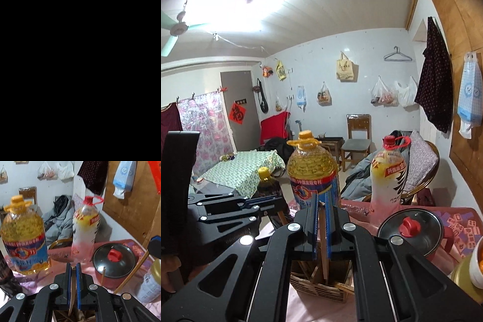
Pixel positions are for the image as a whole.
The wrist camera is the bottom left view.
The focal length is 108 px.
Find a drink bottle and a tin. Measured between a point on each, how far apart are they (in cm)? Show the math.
Drink bottle: pixel (84, 228), depth ≈ 38.3 cm
Tin: pixel (155, 282), depth ≈ 28.2 cm
Offset in the image plane ≈ 32.3 cm
Depth offset = 38.3 - 28.2 = 10.1 cm
Straight-line distance = √(offset in the image plane² + depth offset²) = √(32.3² + 10.1²) = 33.8 cm
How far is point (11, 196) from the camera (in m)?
1.902
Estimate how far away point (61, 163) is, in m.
1.798
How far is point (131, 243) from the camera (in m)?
0.660
